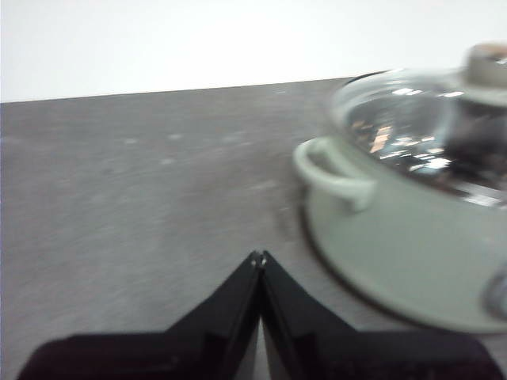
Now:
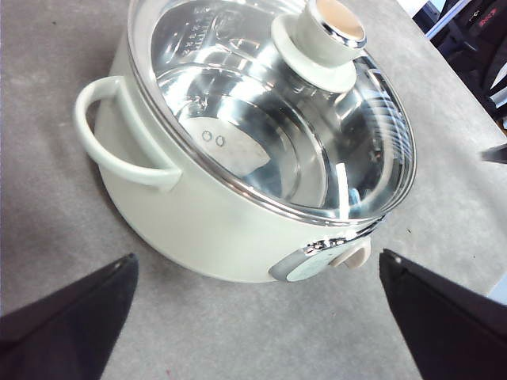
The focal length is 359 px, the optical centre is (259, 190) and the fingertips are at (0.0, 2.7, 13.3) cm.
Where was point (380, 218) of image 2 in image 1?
out of view
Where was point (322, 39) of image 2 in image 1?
[494, 69]
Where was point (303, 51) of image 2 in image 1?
[481, 85]
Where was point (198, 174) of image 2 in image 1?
[392, 184]
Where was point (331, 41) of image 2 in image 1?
[504, 67]
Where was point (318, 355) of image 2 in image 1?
out of view
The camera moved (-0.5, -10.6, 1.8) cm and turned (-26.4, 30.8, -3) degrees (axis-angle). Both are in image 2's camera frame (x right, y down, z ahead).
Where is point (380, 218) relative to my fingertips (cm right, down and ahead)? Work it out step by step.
Same point in image 1: out of view, so can't triangulate
Depth by eye: about 25.4 cm
Right of the camera = (x - centre x) * depth / focal length = (380 - 259) * 25.4 / 359 = 8.6 cm
Down from the camera = (y - centre y) * depth / focal length = (218 - 190) * 25.4 / 359 = 2.0 cm
From the fingertips = (right, down, depth) - fingertips = (8.6, 2.0, 25.4) - (0.0, 2.7, 13.3) = (8.6, -0.7, 12.1) cm
Between the fingers? no
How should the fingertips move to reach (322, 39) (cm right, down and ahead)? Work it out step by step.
Same point in image 1: (494, 69)
Lens distortion: small
Corrected for the turn = (494, 69) rotated by (26.4, -30.8, 3) degrees = (311, -106)
Parallax in y = -106 - 39 = -145 px
Pixels from centre = -106 - 190 = -296 px
Depth = (focal length * move down - pixels from centre * move ahead) / parallax = (359 * (-10.6) - (-296) * 1.8) / (-145) = (-3805.4 - (-532.8)) / (-145) = -3272.6 / (-145) = 22.6 cm
Right of the camera = (x - centre x) * depth / focal length = (322 - 259) * 22.6 / 359 = 4.0 cm
Down from the camera = (y - centre y) * depth / focal length = (39 - 190) * 22.6 / 359 = -9.5 cm
From the fingertips = (right, down, depth) - fingertips = (4.0, -9.5, 22.6) - (0.0, 2.7, 13.3) = (4.0, -12.2, 9.3) cm
Between the fingers? no
